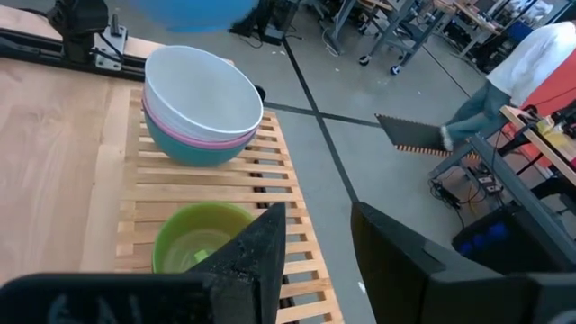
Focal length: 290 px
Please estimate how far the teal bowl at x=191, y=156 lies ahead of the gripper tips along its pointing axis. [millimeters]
About 238mm
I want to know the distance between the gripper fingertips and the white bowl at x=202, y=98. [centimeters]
About 35.8cm
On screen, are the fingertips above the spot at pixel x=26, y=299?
Yes
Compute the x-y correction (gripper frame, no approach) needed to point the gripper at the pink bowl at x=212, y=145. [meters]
Left: 0.101m and down: 0.043m
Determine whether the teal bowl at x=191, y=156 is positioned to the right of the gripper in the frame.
No
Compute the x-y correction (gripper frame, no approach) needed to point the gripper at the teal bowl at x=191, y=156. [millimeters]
Left: 131mm and down: 59mm
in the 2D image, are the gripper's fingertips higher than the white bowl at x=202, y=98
No
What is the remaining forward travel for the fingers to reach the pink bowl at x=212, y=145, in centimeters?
About 22.9cm
